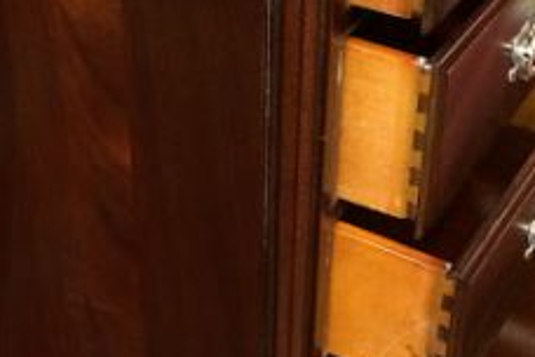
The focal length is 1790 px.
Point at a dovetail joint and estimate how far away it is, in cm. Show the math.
Position in the image: (418, 137)
Edge pixels: (411, 214), (425, 59)
Size in pixels = sqrt((425 - 411)**2 + (214 - 59)**2) = 156 px
True size ~ 11.4 cm
Depth = focal length * true size / size in pixels = 1790 * 11.4 / 156 = 130.8 cm
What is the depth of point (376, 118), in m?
1.318
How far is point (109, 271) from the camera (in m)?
1.449
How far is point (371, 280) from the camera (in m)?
1.390
